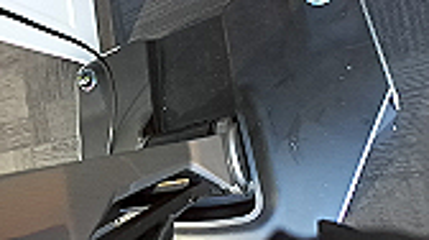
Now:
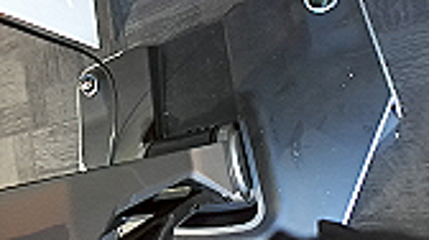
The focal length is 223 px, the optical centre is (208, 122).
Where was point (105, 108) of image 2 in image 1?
[103, 103]
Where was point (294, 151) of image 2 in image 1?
[292, 144]
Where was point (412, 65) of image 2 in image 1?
[410, 57]
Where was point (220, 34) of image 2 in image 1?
[218, 28]
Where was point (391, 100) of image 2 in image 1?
[389, 93]
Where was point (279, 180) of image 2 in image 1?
[277, 172]
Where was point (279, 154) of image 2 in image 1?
[277, 146]
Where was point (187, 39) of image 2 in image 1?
[185, 33]
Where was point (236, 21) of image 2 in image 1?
[234, 14]
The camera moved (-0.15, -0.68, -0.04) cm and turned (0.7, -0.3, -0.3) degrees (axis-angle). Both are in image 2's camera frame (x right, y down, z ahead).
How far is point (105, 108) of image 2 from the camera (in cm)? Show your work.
In image 1: (103, 103)
Lens distortion: small
With the camera's turn undone = (103, 103) rotated by (-0.7, 0.3, 0.3) degrees = (105, 105)
Parallax in y = 105 − 108 = -3 px, too small to triangulate
Depth ≈ 54.8 cm
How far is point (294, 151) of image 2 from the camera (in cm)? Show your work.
In image 1: (292, 144)
Lens distortion: small
With the camera's turn undone = (292, 144) rotated by (-0.7, 0.3, 0.3) degrees = (293, 147)
Parallax in y = 147 − 151 = -4 px, too small to triangulate
Depth ≈ 37.8 cm
